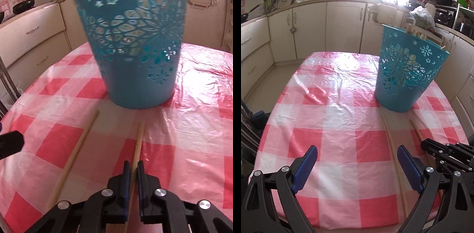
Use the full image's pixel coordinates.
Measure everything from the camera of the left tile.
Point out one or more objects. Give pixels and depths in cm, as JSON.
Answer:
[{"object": "blue basket", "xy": [134, 54], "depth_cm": 12.0}]

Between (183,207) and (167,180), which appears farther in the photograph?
(167,180)

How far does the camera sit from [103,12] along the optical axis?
0.305 ft

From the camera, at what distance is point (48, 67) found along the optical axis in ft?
4.119

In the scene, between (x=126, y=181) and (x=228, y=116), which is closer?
(x=126, y=181)

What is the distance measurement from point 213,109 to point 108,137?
5.61 inches

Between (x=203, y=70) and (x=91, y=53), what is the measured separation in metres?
0.283

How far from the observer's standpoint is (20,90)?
2.459ft

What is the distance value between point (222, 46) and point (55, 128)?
1148 millimetres

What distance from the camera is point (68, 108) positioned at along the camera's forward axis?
0.211 metres

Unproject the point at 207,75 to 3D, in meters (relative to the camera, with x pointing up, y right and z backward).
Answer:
(0.079, 0.161, -0.209)

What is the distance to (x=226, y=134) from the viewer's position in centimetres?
12.7

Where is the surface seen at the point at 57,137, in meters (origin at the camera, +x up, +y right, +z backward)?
(-0.026, -0.079, -0.174)

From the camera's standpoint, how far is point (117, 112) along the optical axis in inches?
7.29

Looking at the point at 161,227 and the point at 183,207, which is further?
the point at 161,227

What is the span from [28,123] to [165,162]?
0.730 feet

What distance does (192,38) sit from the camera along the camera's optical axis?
0.843m

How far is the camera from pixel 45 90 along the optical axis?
0.273 metres
